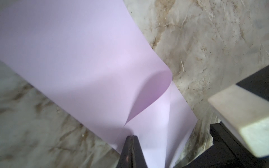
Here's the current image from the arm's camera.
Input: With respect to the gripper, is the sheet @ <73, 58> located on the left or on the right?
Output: Left.
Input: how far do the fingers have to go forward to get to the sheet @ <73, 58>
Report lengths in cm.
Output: 1.3 cm.
